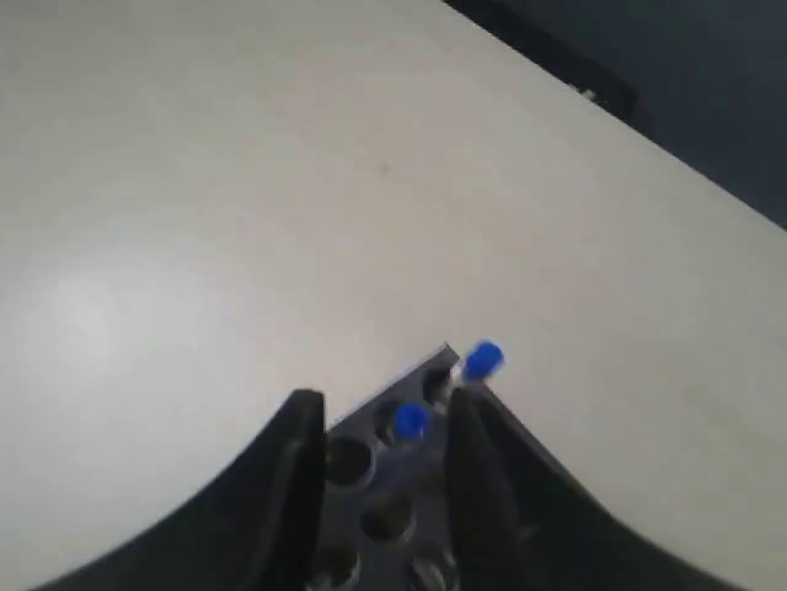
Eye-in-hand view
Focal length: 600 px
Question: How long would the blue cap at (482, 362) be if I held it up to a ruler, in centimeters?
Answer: 1.8 centimeters.

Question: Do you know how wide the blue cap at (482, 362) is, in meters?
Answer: 0.012 meters.

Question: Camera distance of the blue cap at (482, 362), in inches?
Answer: 9.2 inches.

